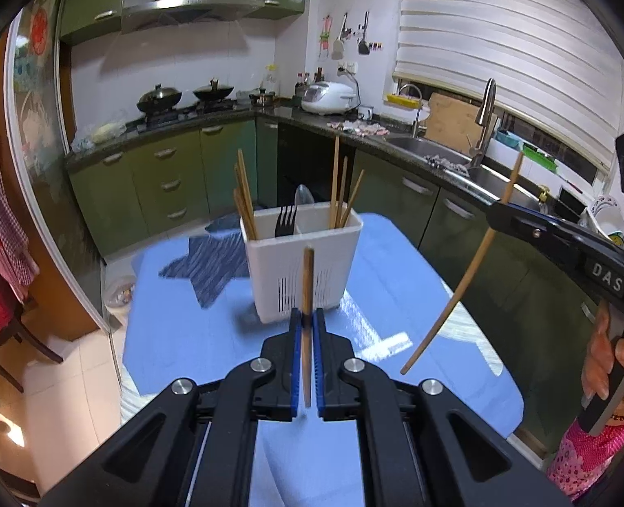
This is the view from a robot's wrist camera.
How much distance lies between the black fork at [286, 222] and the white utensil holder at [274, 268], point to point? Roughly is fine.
69 millimetres
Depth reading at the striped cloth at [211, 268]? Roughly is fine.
441 millimetres
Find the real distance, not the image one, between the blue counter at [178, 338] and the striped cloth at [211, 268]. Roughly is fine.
154 millimetres
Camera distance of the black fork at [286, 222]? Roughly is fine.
326 millimetres
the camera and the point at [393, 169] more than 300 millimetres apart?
yes
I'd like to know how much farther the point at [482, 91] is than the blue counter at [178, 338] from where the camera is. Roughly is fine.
543 millimetres
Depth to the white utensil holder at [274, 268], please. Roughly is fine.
291 millimetres
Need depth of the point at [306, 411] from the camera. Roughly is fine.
265 millimetres
